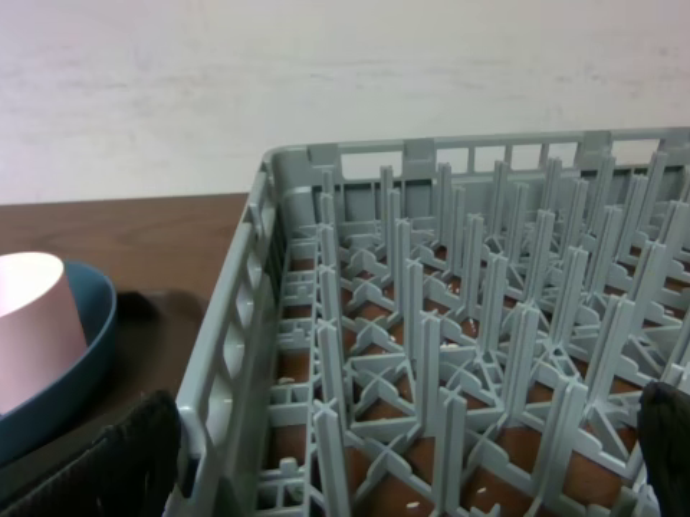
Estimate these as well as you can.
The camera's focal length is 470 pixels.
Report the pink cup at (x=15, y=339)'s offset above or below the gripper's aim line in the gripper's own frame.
76 mm down

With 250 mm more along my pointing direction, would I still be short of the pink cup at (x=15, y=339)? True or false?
false

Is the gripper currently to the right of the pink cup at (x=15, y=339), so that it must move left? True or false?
true

